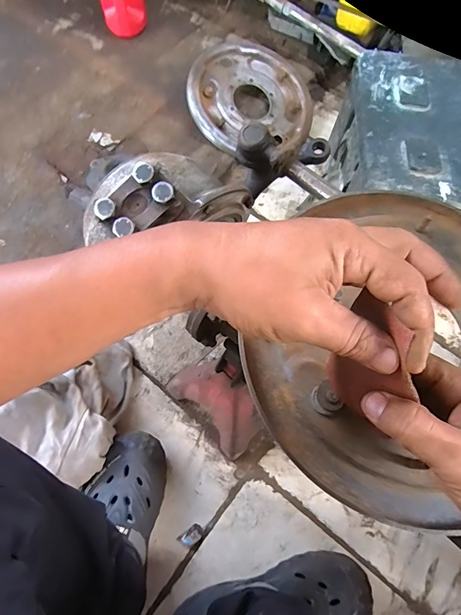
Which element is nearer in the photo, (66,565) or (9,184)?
(66,565)

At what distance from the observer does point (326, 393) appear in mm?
297

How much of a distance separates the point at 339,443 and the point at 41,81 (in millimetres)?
1019

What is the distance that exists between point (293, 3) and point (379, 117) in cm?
46.2

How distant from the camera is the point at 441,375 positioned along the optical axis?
235mm

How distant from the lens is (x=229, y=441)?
1.972 feet

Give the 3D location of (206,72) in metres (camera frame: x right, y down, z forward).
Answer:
(-0.054, -0.519, 0.843)

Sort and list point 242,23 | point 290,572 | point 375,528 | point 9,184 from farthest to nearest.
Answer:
point 242,23
point 9,184
point 375,528
point 290,572

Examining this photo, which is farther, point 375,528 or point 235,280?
point 375,528

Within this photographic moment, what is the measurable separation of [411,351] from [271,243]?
0.086 meters

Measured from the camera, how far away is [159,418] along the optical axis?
649 mm

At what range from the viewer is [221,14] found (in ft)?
3.306

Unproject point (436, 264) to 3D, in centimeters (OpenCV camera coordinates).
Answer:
(11.5, -2.4, 21.4)

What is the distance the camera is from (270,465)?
62.8cm

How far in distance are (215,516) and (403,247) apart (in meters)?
0.536

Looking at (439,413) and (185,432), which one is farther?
(185,432)

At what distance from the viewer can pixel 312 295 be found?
0.599 ft

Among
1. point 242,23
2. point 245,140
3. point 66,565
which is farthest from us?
point 242,23

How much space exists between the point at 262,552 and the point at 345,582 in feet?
0.406

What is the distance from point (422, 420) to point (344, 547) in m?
0.487

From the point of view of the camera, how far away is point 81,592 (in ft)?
1.195

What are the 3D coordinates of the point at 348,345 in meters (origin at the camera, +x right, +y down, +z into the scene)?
(0.060, 0.019, 0.194)

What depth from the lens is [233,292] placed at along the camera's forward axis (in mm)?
184
